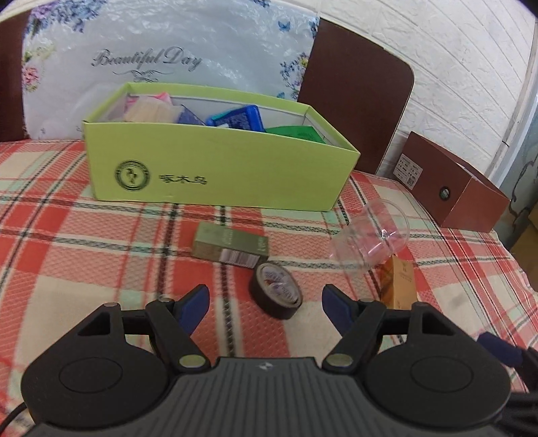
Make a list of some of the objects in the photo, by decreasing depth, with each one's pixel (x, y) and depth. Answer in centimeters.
brown box: [456, 195]; 32.8 cm
clear plastic cup: [381, 230]; 30.9 cm
green packet: [308, 133]; 27.0 cm
blue packet: [186, 116]; 26.9 cm
blue packet: [247, 117]; 24.3 cm
light green box: [152, 162]; 20.7 cm
brown box: [398, 291]; 20.4 cm
green small box: [214, 242]; 19.3 cm
black tape roll: [273, 289]; 18.0 cm

